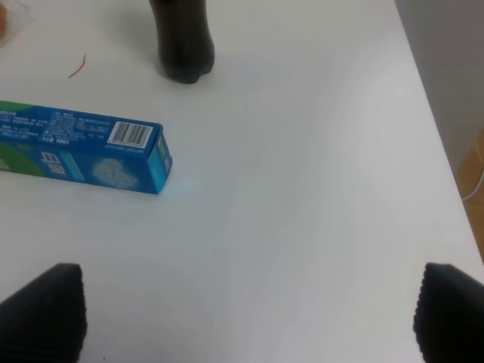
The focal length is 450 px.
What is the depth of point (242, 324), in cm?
36.9
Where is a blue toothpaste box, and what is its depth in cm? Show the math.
Pixel: (46, 141)
Opposite edges: (78, 181), (89, 113)
Apparent size = √((89 - 78)² + (181 - 113)²) = 69 px
Actual size ≈ 6.8 cm
Depth = focal length · actual size / apparent size = 450 · 6.8 / 69 = 44.3 cm
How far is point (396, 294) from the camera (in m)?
0.381
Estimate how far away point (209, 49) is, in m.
0.505
